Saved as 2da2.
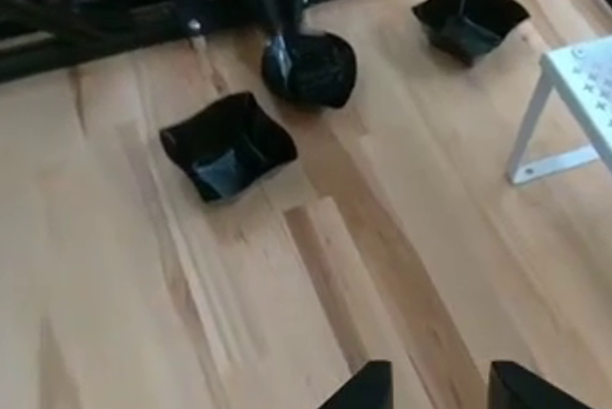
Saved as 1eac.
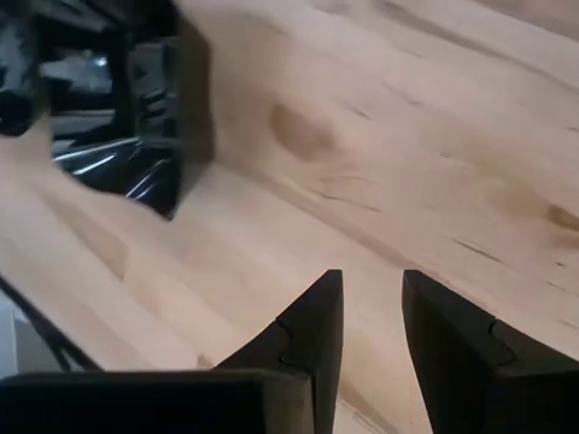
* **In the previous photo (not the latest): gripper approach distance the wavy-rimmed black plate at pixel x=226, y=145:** 419 millimeters.
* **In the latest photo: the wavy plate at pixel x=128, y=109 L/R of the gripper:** Left.
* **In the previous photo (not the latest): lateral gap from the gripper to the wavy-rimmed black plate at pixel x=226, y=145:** 146 millimeters to the left.
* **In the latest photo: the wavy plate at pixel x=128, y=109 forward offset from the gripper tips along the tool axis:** 103 millimeters.
